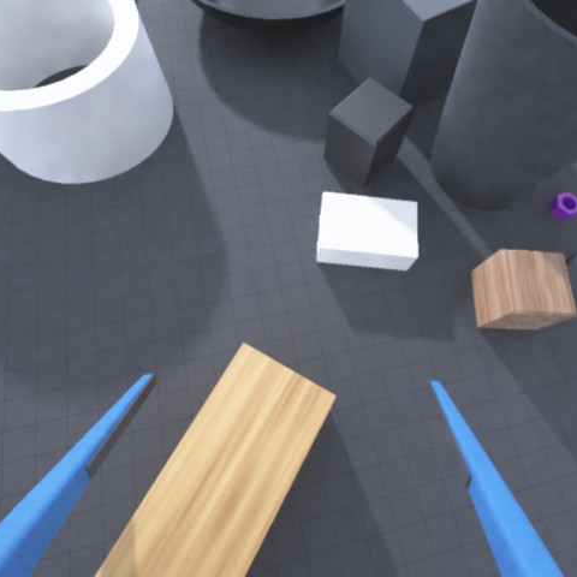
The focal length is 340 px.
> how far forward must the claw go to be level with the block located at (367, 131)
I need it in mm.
81 millimetres.
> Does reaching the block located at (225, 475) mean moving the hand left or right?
Left.
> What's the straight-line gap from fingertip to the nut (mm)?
190 millimetres.
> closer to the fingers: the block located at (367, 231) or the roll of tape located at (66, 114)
The block.
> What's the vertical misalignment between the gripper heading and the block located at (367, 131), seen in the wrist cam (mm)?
Up by 82 millimetres.
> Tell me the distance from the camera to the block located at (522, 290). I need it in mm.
148 millimetres.
